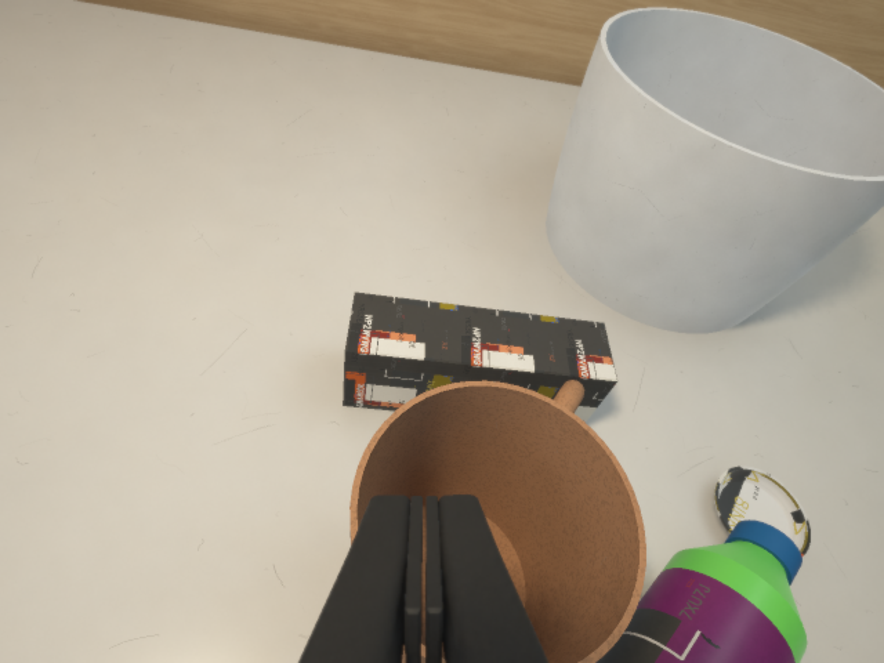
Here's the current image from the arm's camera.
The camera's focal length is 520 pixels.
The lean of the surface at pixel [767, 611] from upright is 87 degrees.
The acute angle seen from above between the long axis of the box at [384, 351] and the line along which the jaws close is 2 degrees.
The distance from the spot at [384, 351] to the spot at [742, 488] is 8.8 inches.
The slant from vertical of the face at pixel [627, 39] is 1 degree.
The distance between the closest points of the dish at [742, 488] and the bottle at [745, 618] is 0.3 inches.
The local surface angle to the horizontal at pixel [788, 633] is 25 degrees.
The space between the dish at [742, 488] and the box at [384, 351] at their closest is 3.1 inches.
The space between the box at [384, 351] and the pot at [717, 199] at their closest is 2.6 inches.
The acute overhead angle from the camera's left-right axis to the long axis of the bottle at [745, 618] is 43 degrees.
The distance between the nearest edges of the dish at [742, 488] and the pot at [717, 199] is 4.1 inches.
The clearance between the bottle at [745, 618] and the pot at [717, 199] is 5.6 inches.
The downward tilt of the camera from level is 50 degrees.
